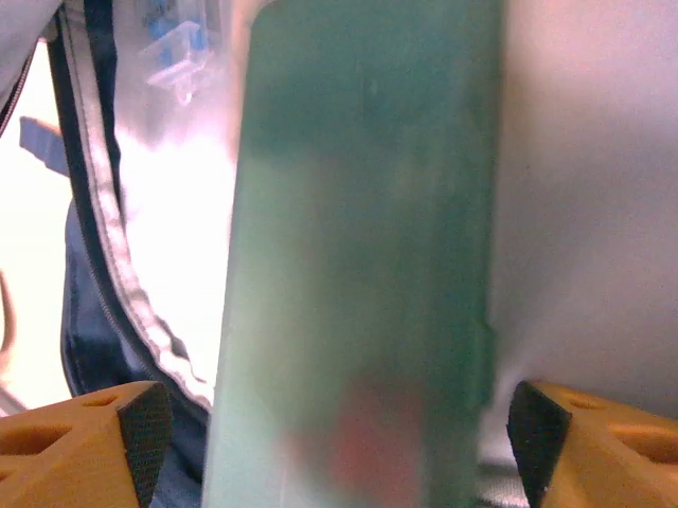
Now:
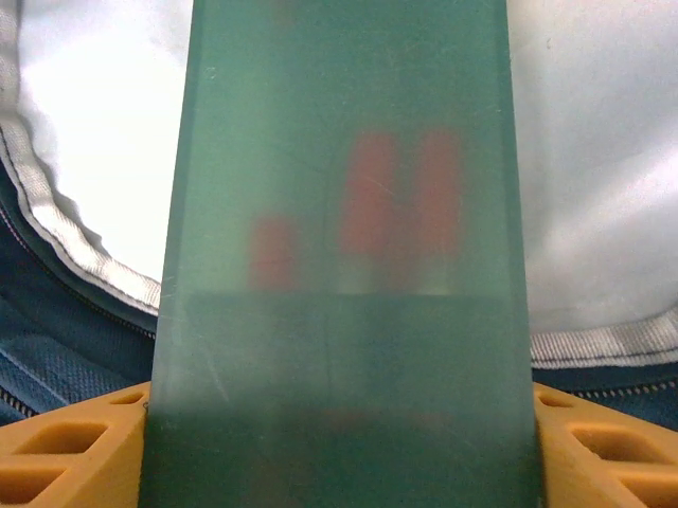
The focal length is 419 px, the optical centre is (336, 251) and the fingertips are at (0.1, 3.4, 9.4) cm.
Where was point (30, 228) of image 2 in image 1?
[160, 371]
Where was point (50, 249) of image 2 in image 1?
[174, 383]
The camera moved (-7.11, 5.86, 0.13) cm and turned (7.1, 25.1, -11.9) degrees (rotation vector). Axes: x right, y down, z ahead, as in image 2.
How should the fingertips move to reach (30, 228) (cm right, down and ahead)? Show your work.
In image 1: (160, 371)
Lens distortion: small
Corrected for the turn = (160, 371) rotated by (-7.1, -25.1, 11.9) degrees = (-190, 410)
Parallax in x = -190 − 30 = -220 px
Pixels from centre = -190 − 336 = -526 px
Depth = (focal length × move right − pixels from centre × move ahead) ÷ parallax = (419 × (-7.11) − (-526) × 0.13) ÷ (-220) = (-2979.09 − (-68.38)) ÷ (-220) = -2910.71 ÷ (-220) = 13.2 cm
Right of the camera ≈ -9.8 cm
Down from the camera ≈ -0.7 cm
From the fingertips = (right, down, depth) − fingertips = (-9.8, -0.7, 13.2) − (0.1, 3.4, 9.4) = (-9.9, -4.1, 3.8) cm
Would the fingertips close on that exact spot? no
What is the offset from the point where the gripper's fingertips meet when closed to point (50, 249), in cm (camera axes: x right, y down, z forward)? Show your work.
In image 1: (174, 383)
Lens distortion: small
Corrected for the turn = (174, 383) rotated by (-7.1, -25.1, 11.9) degrees = (-168, 429)
Parallax in x = -168 − 50 = -218 px
Pixels from centre = -168 − 336 = -504 px
Depth = (focal length × move right − pixels from centre × move ahead) ÷ parallax = (419 × (-7.11) − (-504) × 0.13) ÷ (-218) = (-2979.09 − (-65.52)) ÷ (-218) = -2913.57 ÷ (-218) = 13.4 cm
Right of the camera = (x − centre x) × depth ÷ focal length = (50 − 336) × 13.4 ÷ 419 = -9.1 cm
Down from the camera = (y − centre y) × depth ÷ focal length = (249 − 251) × 13.4 ÷ 419 = -0.1 cm
From the fingertips = (right, down, depth) − fingertips = (-9.1, -0.1, 13.4) − (0.1, 3.4, 9.4) = (-9.2, -3.5, 4.0) cm
Would the fingertips close on that exact spot? no
